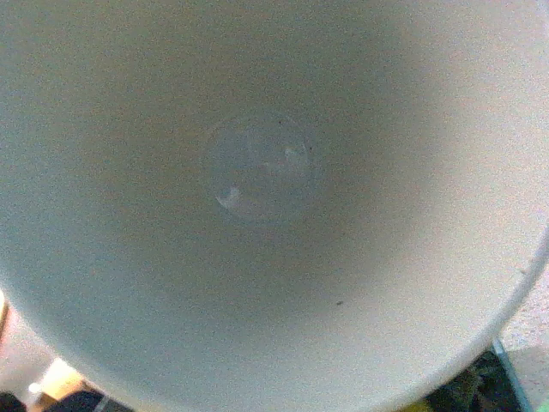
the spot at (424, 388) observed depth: 0.043 m
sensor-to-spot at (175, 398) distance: 0.048 m
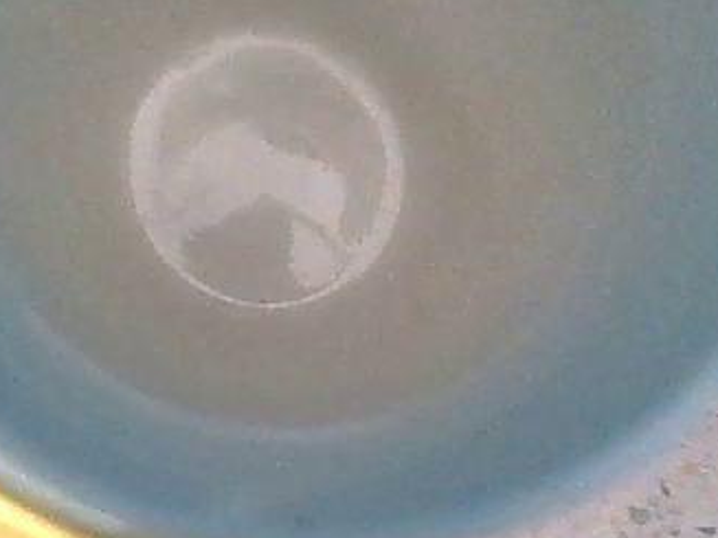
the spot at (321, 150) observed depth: 0.163 m
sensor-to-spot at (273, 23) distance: 0.154 m
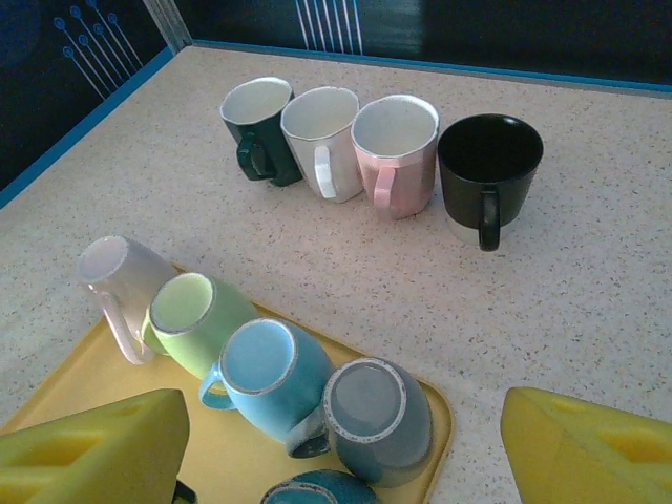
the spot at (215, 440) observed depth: 0.359 m
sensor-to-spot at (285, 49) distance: 0.755 m
